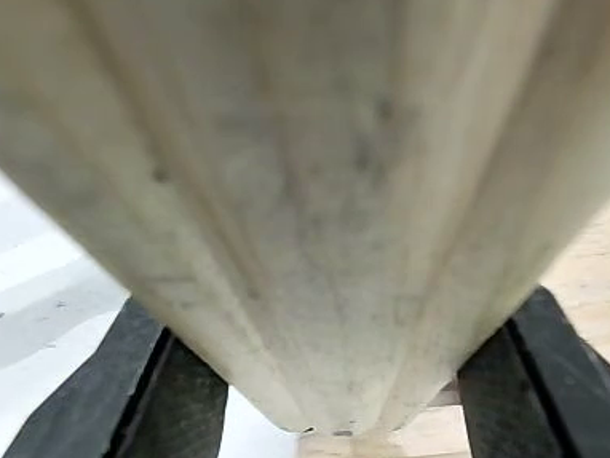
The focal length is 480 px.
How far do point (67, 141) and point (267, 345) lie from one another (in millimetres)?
36

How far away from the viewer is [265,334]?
63 millimetres

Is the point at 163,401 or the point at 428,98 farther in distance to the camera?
the point at 163,401

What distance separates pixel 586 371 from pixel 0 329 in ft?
1.151

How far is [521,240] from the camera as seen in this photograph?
0.164ft

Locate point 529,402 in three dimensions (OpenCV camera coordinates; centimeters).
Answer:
(2.8, 2.2, 5.8)

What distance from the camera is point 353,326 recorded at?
61 mm

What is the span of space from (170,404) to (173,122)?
0.042 metres

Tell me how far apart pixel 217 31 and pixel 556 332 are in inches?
2.20

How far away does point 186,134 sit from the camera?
0.040 m

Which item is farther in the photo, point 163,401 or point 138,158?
point 163,401

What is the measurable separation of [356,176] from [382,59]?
1.1 centimetres

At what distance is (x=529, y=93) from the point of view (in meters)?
0.036

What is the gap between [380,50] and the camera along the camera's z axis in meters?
0.034

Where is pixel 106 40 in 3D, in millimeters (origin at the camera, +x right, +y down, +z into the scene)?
(-14, -13, 35)

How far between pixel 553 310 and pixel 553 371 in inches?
0.41

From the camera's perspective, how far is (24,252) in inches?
14.69

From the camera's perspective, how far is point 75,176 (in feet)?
0.146

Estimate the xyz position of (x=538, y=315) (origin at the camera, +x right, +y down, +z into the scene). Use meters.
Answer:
(0.033, 0.012, 0.065)

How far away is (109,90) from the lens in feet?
0.124

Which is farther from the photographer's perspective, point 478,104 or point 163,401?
point 163,401
